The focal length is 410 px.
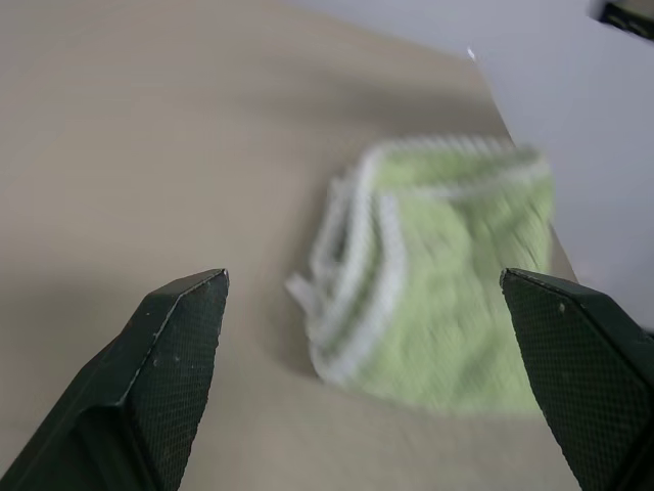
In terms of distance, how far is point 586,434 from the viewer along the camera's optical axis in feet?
0.23

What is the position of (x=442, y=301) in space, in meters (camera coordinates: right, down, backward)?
(0.065, 0.031, -0.226)

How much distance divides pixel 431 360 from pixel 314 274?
0.249 ft

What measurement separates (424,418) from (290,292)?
90 mm

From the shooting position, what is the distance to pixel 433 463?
0.18 m

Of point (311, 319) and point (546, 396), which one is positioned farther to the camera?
point (311, 319)

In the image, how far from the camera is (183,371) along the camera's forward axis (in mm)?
73

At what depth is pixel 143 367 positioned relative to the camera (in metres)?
0.06

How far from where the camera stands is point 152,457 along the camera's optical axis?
62 millimetres

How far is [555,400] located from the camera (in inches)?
3.11

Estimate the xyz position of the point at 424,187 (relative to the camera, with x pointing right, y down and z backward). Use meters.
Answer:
(0.065, -0.040, -0.270)

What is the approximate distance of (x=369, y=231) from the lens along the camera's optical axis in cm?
23.2

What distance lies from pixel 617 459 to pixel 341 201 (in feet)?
0.67

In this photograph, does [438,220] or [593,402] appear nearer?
[593,402]

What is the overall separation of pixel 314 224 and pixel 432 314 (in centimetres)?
8.8

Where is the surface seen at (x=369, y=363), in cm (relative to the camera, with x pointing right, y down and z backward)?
(2.0, 5.6, -19.3)

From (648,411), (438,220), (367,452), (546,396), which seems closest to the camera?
(648,411)

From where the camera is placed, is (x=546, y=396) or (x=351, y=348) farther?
(x=351, y=348)

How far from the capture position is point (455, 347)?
214 mm

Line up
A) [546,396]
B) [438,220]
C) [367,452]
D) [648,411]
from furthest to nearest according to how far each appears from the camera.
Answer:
1. [438,220]
2. [367,452]
3. [546,396]
4. [648,411]

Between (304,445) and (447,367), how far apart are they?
84 millimetres

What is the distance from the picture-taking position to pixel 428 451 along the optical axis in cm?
18.1
